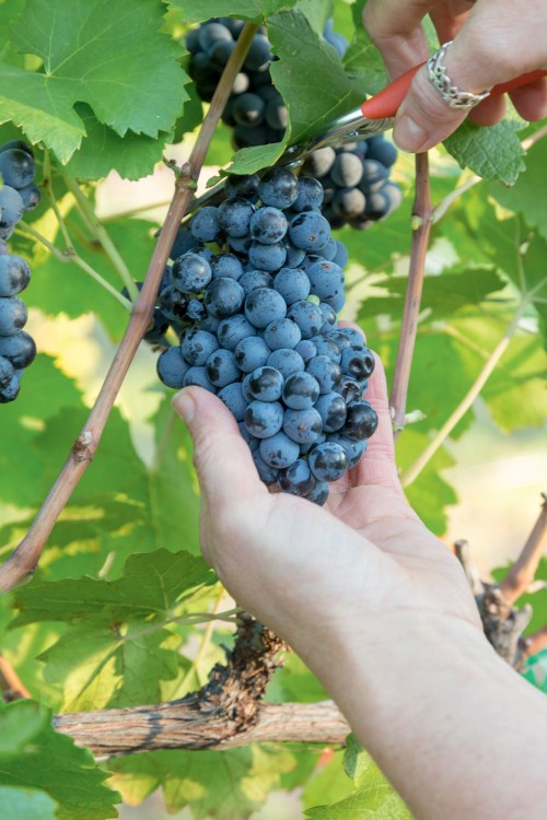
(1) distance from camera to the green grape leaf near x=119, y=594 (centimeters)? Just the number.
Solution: 64
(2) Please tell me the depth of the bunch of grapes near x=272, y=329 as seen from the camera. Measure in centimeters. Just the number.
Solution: 54
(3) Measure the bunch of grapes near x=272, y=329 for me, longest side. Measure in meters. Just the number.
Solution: 0.13
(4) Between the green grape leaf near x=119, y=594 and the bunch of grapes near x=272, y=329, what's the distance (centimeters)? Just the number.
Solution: 16
